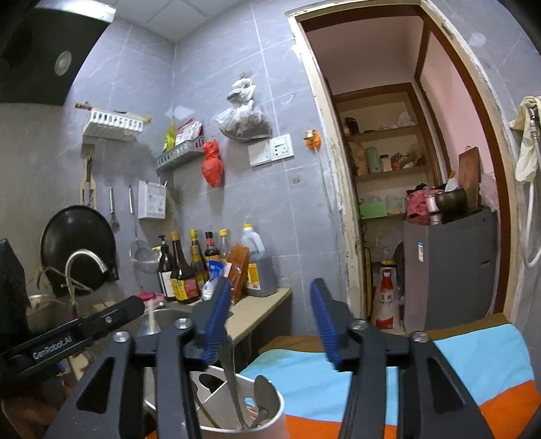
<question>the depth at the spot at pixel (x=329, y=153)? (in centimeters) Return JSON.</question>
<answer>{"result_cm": 68.2}</answer>
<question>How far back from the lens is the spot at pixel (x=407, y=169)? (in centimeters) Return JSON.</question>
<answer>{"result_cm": 162.6}</answer>
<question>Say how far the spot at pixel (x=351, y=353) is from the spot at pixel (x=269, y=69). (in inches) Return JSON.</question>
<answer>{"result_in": 37.7}</answer>
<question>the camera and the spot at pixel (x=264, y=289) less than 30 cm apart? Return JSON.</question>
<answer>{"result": false}</answer>
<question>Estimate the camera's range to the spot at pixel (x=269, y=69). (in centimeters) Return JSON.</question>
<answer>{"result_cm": 74.1}</answer>
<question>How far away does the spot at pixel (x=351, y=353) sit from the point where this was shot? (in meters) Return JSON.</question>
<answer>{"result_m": 0.070}</answer>
